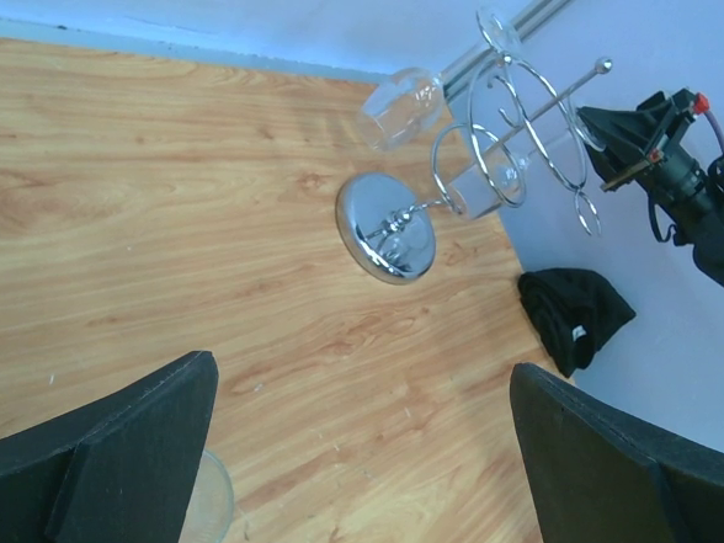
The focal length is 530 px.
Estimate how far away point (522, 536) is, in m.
0.624
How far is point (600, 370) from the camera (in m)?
0.864
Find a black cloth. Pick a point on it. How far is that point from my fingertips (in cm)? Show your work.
Where the fingertips would meet: pixel (360, 367), depth ≈ 14.9 cm
Black cloth: pixel (576, 308), depth ≈ 76.7 cm
Ahead = object depth - fingertip depth = 76.7 - 14.9 = 61.8 cm
Right of the fingertips ≈ 31.0 cm
Down from the fingertips ≈ -0.8 cm
Total distance = √(ahead² + right² + down²) = √(61.8² + 31.0² + (-0.8)²) = 69.1 cm
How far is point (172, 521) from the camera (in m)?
0.118
